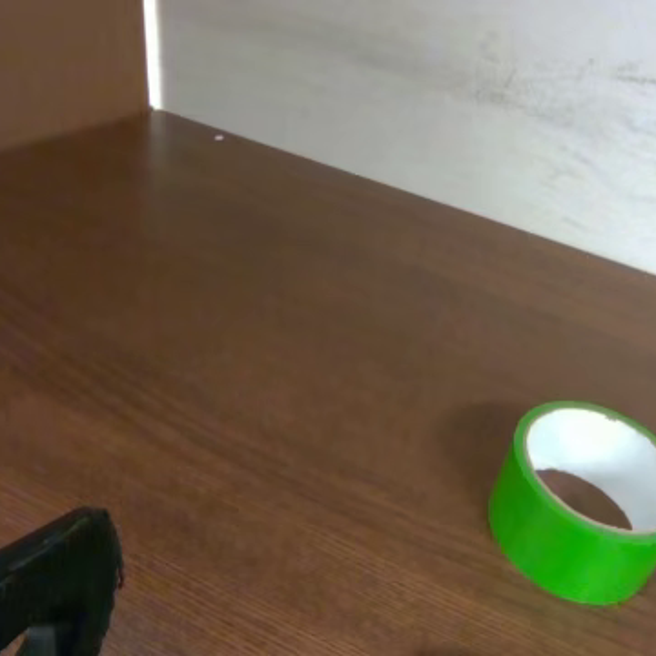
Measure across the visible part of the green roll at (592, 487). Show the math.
Physical size ≈ 9.9 cm
Edges: (527, 577), (639, 425)
Size in pixels = √((639 - 527)² + (577 - 425)²) = 189 px
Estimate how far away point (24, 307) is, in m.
0.375
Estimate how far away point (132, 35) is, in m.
0.651
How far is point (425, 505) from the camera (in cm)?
30.9
